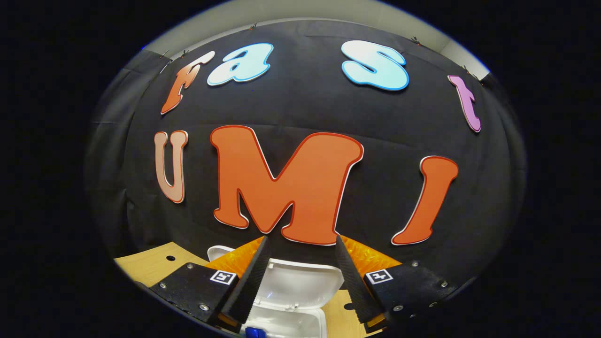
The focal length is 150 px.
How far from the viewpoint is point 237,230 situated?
357 mm

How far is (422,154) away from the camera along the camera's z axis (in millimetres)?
253

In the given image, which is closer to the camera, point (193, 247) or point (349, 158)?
point (349, 158)

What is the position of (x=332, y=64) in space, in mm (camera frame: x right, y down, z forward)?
(75, -296, 266)

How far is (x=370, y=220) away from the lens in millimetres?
303

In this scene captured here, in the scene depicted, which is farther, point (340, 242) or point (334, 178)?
point (334, 178)

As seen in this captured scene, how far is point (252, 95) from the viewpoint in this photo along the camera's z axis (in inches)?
11.66

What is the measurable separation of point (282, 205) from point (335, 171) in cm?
13.9

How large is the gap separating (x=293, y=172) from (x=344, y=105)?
18.8 cm

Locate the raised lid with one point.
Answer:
(300,286)

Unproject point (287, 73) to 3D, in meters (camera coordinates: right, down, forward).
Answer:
(-0.035, -0.270, 0.285)

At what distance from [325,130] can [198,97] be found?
0.385 meters

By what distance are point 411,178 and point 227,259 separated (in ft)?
1.165

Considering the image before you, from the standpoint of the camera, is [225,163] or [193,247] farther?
[193,247]

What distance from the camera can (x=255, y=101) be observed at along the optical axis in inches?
11.67

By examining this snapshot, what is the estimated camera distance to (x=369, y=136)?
0.887 ft

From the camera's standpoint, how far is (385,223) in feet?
0.978

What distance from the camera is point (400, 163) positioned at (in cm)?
26.7
